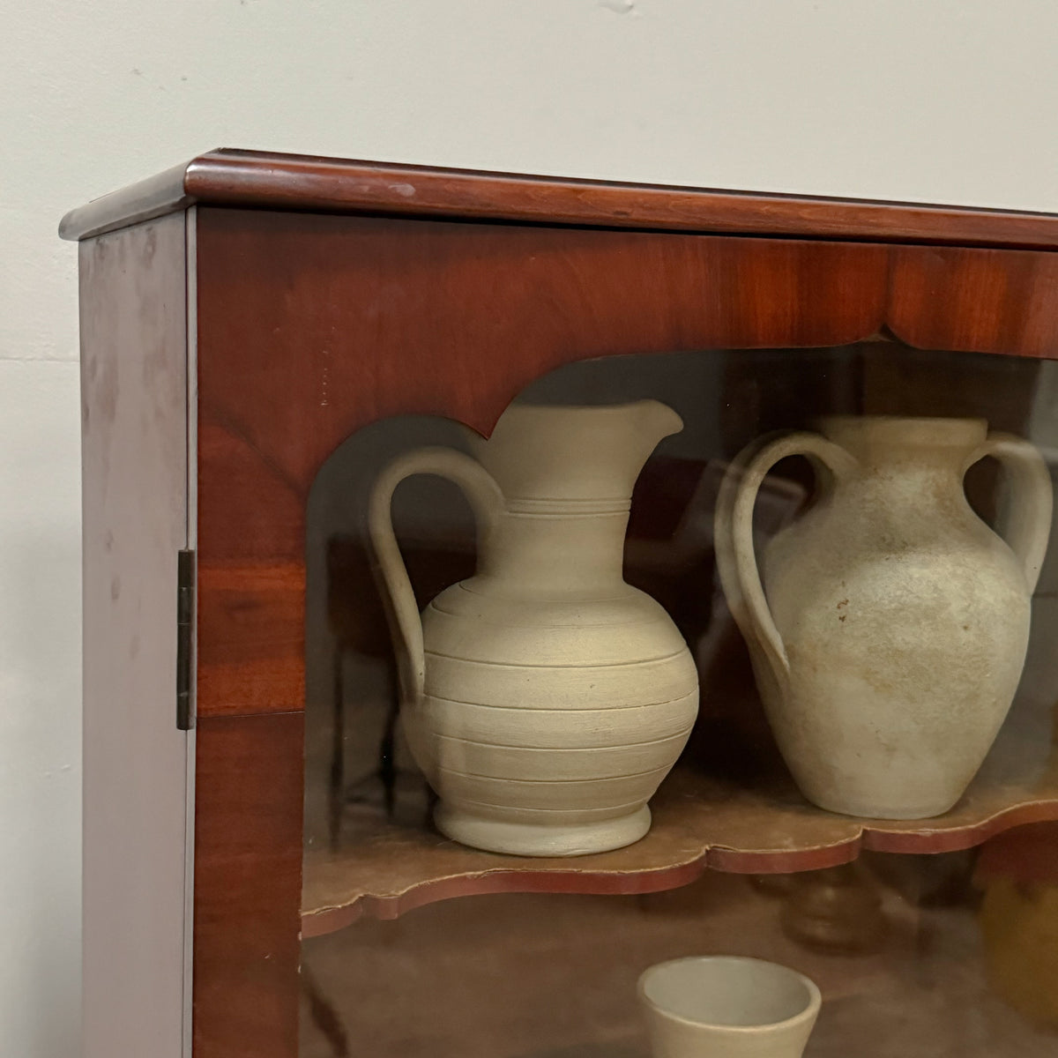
Question: What's the span of the pitcher handle at (x=392, y=557) along its longest direction in cm? A rough figure will do. Number only.
Answer: 10

Question: What's the overall length of the brass hinge at (x=185, y=640) in cm? A rough figure will do. Number only.
Answer: 7

Question: Give me the width of the pitcher handle at (x=392, y=557), please. Measure in cm. A rough figure will do. Number only.
Answer: 4

Question: How wide does the beige pottery vessel at (x=540, y=639) measure in cm? A rough figure will do. Number only.
Answer: 12

Question: Which item takes up more length in the real world, the cup rim at (x=748, y=1030) or the beige pottery vessel at (x=540, y=639)?
Answer: beige pottery vessel

